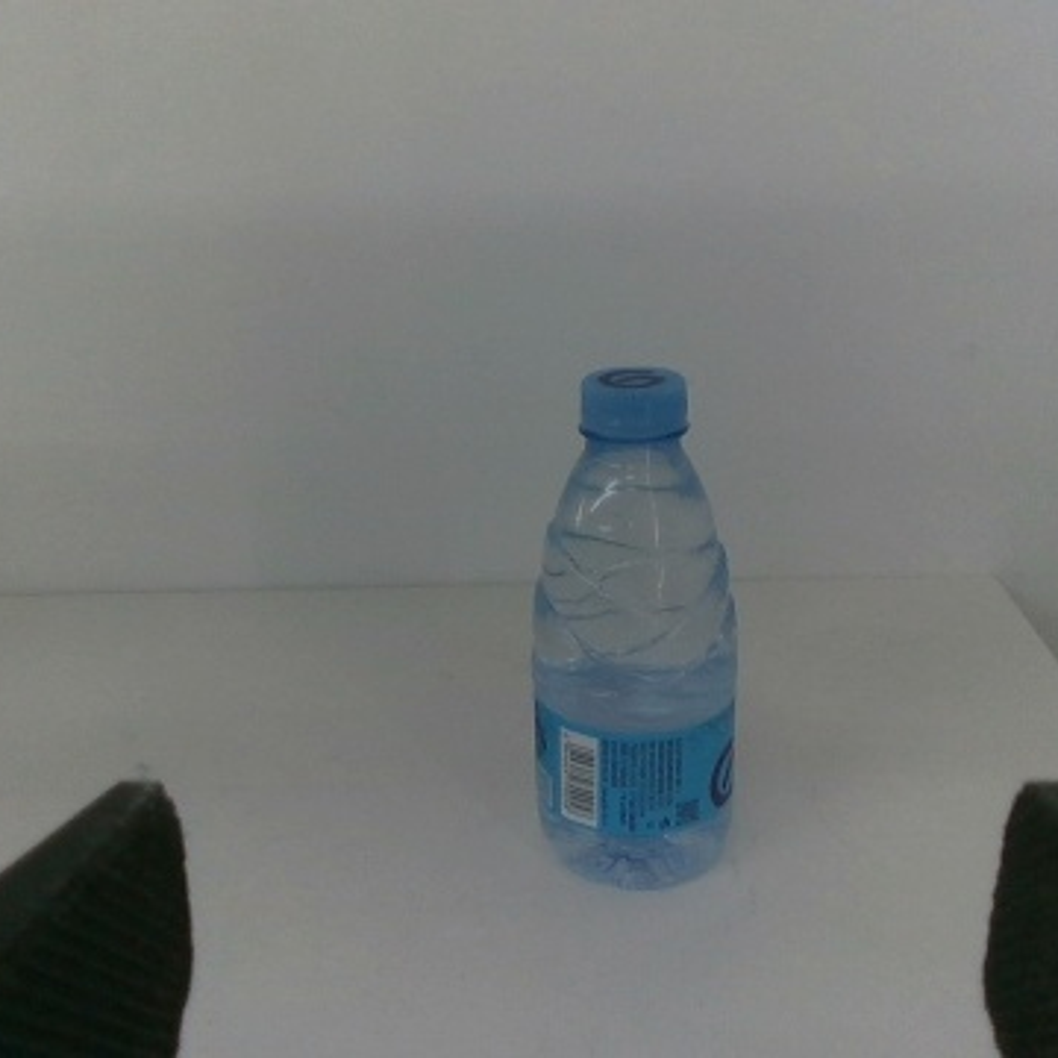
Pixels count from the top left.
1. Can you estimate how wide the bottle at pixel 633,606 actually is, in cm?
~6.1 cm.
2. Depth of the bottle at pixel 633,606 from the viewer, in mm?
~392 mm.
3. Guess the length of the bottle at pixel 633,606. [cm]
~16.3 cm.
